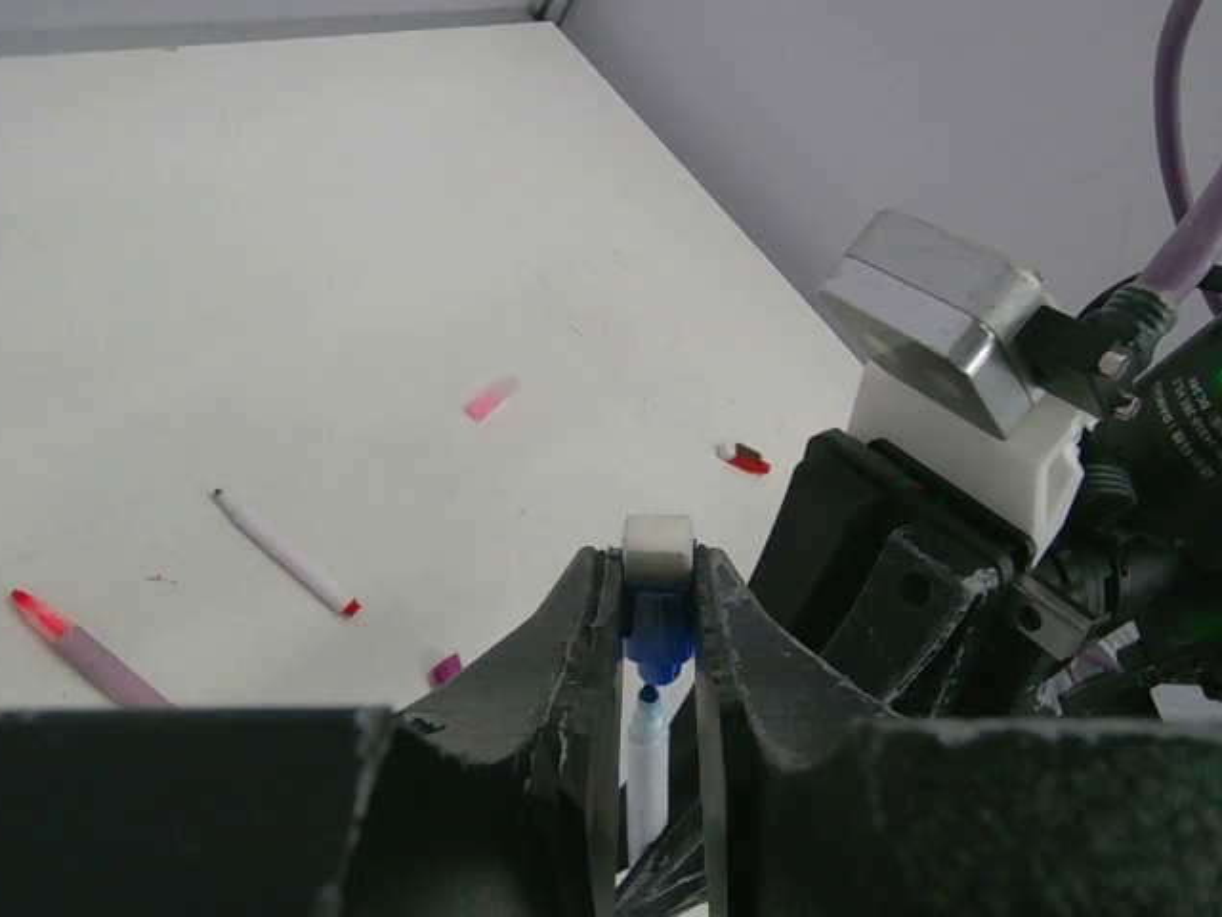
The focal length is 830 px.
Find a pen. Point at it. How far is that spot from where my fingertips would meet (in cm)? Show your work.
Where the fingertips would meet: pixel (661, 568), depth: about 14.9 cm
Pen: pixel (239, 514), depth: about 38.7 cm
Forward = object depth - fingertip depth = 38.7 - 14.9 = 23.8 cm
Right of the fingertips: about -20.0 cm
Down from the fingertips: about 0.5 cm
Straight-line distance = sqrt(forward^2 + right^2 + down^2) = sqrt(23.8^2 + (-20.0)^2 + 0.5^2) = 31.1 cm
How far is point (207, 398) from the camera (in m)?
0.409
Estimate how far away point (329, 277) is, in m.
0.491
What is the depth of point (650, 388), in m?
0.606
